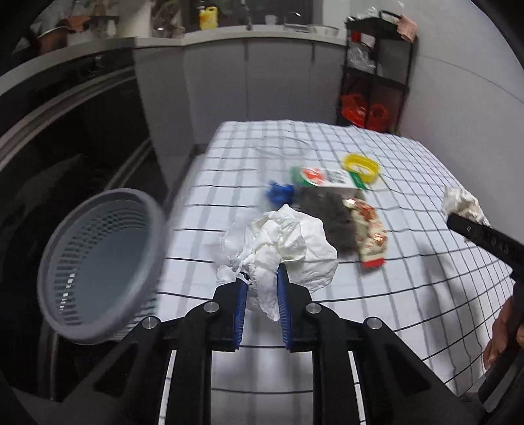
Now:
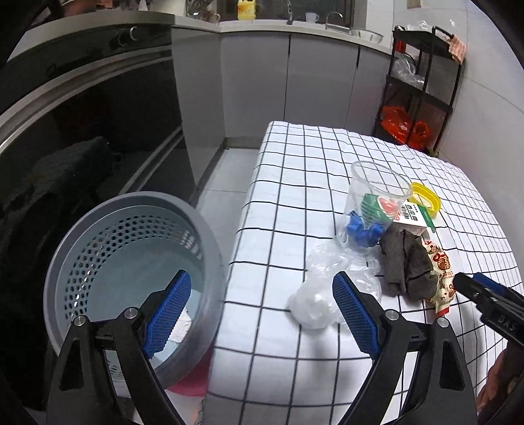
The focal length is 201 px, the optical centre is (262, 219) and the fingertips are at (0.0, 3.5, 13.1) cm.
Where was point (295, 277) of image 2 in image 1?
[221, 236]
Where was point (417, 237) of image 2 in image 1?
[335, 195]
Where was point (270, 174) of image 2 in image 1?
[212, 164]
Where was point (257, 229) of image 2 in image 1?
[195, 205]
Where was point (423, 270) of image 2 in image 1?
[339, 221]
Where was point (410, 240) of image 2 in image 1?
[328, 198]
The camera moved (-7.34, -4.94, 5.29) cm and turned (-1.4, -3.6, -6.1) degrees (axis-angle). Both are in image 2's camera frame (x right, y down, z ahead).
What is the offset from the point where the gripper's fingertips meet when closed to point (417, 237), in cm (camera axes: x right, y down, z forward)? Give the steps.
In image 1: (335, 195)
Lens distortion: too large to triangulate
Depth ≈ 20.1 cm
Right of the camera ≈ 20.0 cm
Down from the camera ≈ 2.4 cm
From the fingertips = (right, down, depth) - fingertips = (20.0, 2.4, 20.1) - (0.0, 3.5, 13.1) = (20.0, -1.1, 7.0) cm
If I closed now, would that point be between the fingertips? no
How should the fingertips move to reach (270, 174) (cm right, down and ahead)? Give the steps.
In image 1: (212, 164)
Lens distortion: too large to triangulate
Depth ≈ 32.1 cm
Right of the camera ≈ 1.4 cm
Down from the camera ≈ -7.3 cm
From the fingertips = (right, down, depth) - fingertips = (1.4, -7.3, 32.1) - (0.0, 3.5, 13.1) = (1.4, -10.8, 19.0) cm
If I closed now, would that point be between the fingertips? no
